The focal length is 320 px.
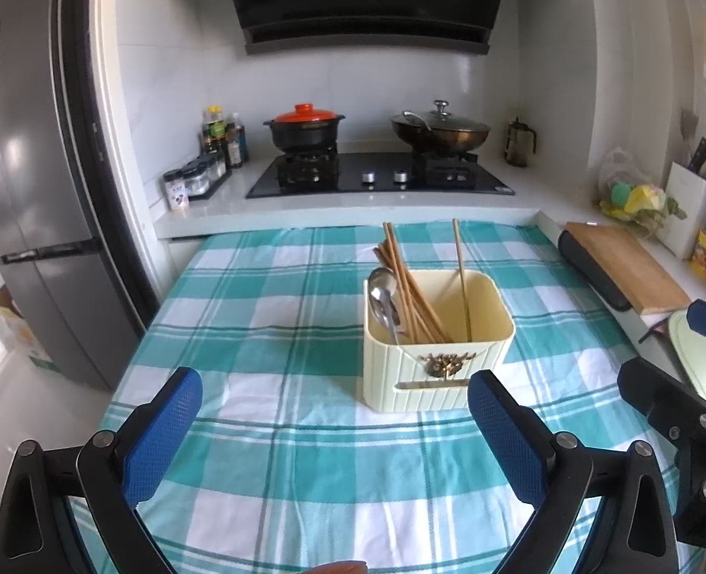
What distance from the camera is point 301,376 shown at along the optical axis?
0.413 m

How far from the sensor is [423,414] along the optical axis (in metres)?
0.362

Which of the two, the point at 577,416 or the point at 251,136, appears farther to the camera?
the point at 251,136

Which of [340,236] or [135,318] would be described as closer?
[340,236]

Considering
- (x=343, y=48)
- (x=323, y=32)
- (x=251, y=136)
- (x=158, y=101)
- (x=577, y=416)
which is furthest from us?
(x=251, y=136)

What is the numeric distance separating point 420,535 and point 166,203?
92.1 cm

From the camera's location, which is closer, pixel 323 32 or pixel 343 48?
pixel 323 32

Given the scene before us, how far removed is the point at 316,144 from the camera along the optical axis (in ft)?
2.827

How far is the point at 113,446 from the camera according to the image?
0.198 ft

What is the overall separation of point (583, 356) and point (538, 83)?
40.03 inches

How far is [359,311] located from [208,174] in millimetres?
657

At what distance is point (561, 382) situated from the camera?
0.375m

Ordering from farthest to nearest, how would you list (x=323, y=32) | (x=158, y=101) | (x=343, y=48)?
(x=343, y=48)
(x=323, y=32)
(x=158, y=101)

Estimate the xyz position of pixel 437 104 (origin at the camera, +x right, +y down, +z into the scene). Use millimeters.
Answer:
(266, -552, 836)

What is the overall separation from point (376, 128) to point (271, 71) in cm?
46.4

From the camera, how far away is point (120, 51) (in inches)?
17.26

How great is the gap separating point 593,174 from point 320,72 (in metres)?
0.999

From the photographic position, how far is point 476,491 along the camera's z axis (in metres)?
0.275

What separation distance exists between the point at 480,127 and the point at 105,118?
0.996 metres

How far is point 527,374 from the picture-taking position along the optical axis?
39.5 cm

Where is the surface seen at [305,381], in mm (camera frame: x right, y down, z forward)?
(-62, 125, 405)

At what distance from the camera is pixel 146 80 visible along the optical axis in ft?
1.904

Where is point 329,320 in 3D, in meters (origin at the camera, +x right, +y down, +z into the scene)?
(-0.037, 0.052, 0.500)
